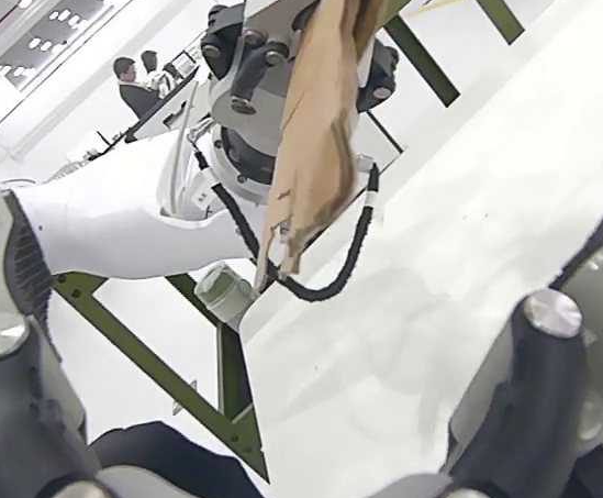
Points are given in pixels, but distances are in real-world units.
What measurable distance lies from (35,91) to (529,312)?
635.8cm

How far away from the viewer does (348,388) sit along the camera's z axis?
1.356ft

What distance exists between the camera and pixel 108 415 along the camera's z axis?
2578mm

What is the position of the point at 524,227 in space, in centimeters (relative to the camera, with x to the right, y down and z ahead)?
(15.5, -1.4, 38.3)

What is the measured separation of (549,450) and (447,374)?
0.929 feet

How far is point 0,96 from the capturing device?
18.327 feet

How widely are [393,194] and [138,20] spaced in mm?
5740

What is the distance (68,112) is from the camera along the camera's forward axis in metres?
5.51

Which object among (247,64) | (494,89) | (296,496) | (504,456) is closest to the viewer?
(504,456)

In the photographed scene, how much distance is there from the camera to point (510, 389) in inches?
3.11

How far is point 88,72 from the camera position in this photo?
17.883 ft

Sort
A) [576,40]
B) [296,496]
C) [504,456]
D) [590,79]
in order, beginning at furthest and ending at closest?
[576,40] > [590,79] > [296,496] > [504,456]

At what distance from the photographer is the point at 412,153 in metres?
0.62

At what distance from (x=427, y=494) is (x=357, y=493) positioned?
29.4 cm

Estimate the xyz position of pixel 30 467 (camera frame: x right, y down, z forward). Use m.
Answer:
(-0.035, 0.028, 0.070)

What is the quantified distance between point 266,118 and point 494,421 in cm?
18.4

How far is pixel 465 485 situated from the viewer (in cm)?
6.8

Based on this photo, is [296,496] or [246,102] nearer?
[246,102]

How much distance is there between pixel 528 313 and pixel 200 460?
776 mm

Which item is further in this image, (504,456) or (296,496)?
(296,496)

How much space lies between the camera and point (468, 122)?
56.3cm

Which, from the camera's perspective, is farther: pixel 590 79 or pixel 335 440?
pixel 590 79

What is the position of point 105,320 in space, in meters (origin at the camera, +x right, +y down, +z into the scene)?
(-0.249, 0.088, 0.661)
